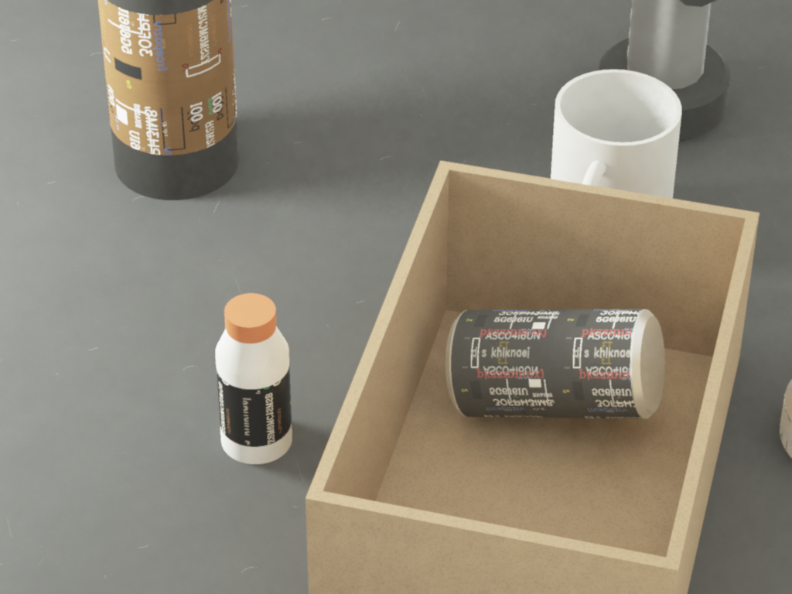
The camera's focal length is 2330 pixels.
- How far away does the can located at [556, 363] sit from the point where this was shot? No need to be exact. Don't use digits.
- One hundred thirty-nine centimetres
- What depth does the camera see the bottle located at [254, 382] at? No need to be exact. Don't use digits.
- One hundred thirty-eight centimetres
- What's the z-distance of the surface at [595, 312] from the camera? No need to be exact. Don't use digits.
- One hundred forty centimetres
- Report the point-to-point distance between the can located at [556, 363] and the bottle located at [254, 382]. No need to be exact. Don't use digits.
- Eighteen centimetres
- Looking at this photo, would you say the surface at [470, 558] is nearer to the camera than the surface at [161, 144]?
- Yes
